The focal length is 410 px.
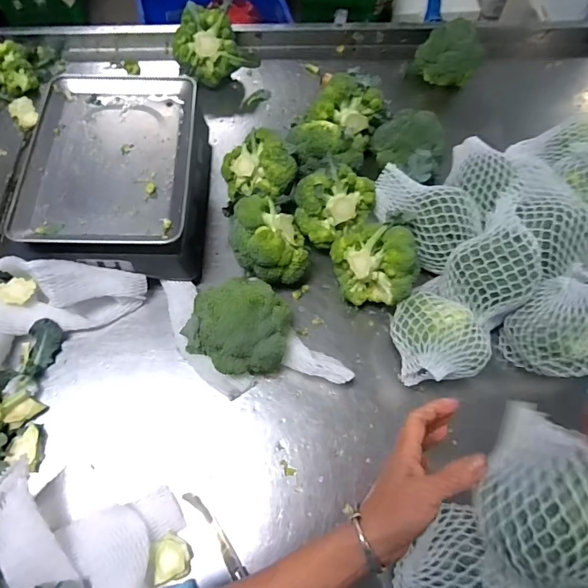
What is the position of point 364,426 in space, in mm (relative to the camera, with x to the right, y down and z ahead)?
(96, 184, 572)

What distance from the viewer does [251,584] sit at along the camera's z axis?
313mm

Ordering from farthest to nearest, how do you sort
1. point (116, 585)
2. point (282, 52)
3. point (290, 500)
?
1. point (282, 52)
2. point (290, 500)
3. point (116, 585)

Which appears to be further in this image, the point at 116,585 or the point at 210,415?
the point at 210,415

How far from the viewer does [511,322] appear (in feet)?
1.908

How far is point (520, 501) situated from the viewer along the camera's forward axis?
1.202ft

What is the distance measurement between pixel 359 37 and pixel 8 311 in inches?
33.05

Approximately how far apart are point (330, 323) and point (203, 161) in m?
0.349

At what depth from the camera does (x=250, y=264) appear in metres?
0.607

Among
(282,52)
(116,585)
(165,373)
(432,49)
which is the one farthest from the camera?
(282,52)

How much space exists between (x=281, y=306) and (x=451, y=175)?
37.9 cm

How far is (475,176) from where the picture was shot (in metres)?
0.673

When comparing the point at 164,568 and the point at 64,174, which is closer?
the point at 164,568

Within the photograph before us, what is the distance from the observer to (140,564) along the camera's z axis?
17.13 inches

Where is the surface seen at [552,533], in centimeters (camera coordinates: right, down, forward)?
(20.9, 19.5, 34.3)

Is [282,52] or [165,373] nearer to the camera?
[165,373]

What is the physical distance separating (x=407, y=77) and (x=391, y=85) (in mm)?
40

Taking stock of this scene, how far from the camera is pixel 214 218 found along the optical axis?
0.736 metres

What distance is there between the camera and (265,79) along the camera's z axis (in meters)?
0.855

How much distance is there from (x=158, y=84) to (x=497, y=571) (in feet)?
2.623

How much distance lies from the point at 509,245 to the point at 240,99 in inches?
22.81

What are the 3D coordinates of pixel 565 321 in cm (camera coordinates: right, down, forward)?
(32.1, 3.4, 52.2)

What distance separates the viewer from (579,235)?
0.597 meters
